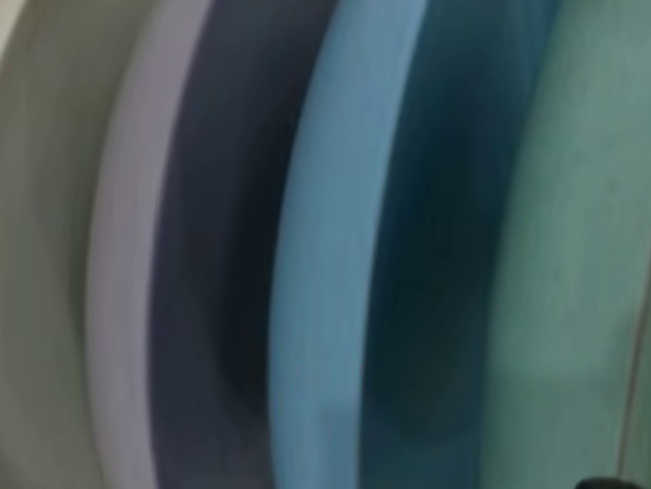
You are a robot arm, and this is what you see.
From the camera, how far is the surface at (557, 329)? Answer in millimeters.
148 millimetres.
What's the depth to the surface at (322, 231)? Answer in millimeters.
153 millimetres.
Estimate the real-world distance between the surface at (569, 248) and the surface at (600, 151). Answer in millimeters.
14 millimetres.
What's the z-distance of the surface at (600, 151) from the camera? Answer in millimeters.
144 millimetres.
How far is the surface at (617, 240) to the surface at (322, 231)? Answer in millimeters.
41 millimetres.
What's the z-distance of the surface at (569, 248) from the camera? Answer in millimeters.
146 millimetres.
